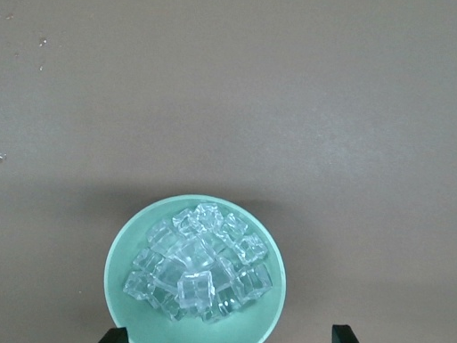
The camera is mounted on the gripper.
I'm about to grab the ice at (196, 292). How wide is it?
2.9 cm
